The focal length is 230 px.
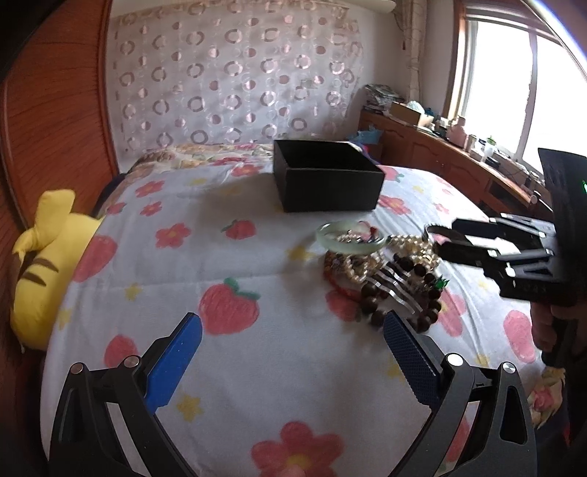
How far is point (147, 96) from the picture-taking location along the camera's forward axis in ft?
4.283

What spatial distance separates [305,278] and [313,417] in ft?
0.382

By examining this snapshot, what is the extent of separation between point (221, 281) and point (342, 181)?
0.568 ft

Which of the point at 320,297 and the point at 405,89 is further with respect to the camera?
the point at 405,89

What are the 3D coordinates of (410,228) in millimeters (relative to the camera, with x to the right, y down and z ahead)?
(157, -28, 271)

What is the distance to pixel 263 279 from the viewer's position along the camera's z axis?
0.193 meters

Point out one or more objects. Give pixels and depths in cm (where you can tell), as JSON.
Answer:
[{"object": "yellow plush toy", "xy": [48, 264]}, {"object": "wooden cabinet", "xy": [458, 157], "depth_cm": 108.6}]

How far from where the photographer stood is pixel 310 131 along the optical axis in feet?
6.516

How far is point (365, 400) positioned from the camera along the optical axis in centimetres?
12.1

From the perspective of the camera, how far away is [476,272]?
218 millimetres

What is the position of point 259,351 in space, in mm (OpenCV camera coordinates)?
(-23, 71, 145)

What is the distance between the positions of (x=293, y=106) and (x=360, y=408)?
220.6 cm

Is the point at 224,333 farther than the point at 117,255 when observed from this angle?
No

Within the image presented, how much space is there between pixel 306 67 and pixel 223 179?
1.956 m

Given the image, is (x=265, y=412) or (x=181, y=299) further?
(x=181, y=299)

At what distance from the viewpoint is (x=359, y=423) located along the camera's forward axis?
0.108 metres

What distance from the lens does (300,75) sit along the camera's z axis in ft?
5.196

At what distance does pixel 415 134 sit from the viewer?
140.5 cm
